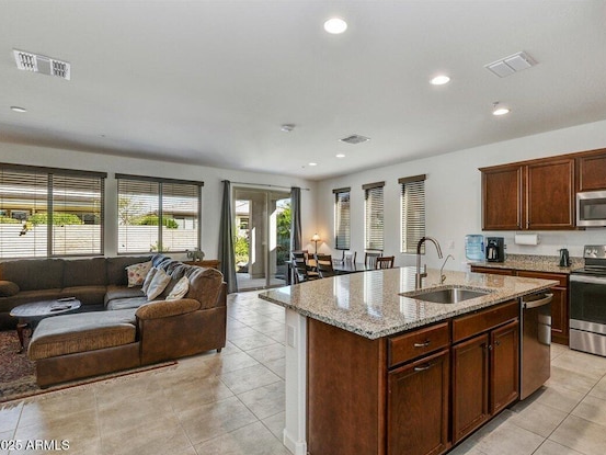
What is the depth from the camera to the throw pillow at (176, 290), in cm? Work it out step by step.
Edge pixels: (186, 276), (167, 301)
True span across the view ≈ 34.4 cm
Span in the image = √((186 − 167)² + (301 − 276)²) = 31 px
Focal length ≈ 340 px
Distance = focal length × true span ÷ span in the image = 340 × 34.4 ÷ 31 = 377.3 cm
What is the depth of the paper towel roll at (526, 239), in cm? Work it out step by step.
Edge pixels: (514, 239), (539, 240)
True span across the view ≈ 34.9 cm
Span in the image = √((539 − 514)² + (240 − 239)²) = 25 px
Distance = focal length × true span ÷ span in the image = 340 × 34.9 ÷ 25 = 474.6 cm
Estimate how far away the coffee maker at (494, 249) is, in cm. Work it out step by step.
Edge pixels: (495, 236), (495, 262)
True span across the view ≈ 37.1 cm
Span in the image = 262 − 236 = 26 px
Distance = focal length × true span ÷ span in the image = 340 × 37.1 ÷ 26 = 485.2 cm
